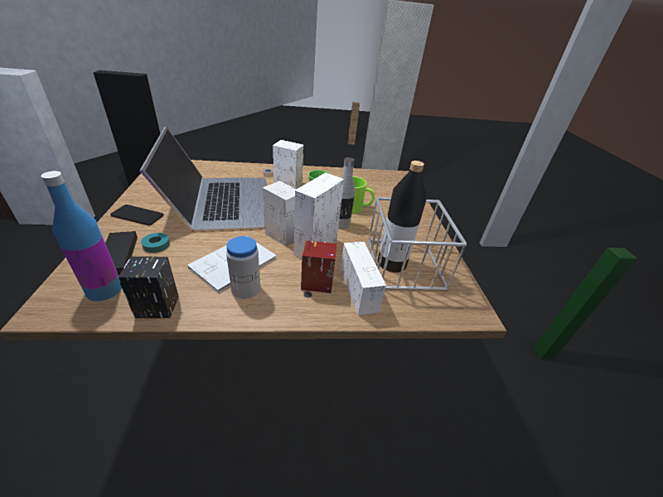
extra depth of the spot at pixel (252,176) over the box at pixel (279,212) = 0.41 metres
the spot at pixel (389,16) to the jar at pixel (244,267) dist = 2.20 metres
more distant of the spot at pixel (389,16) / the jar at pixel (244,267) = The spot at pixel (389,16)
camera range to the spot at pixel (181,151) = 1.17 metres
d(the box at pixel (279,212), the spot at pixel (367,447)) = 0.99 metres
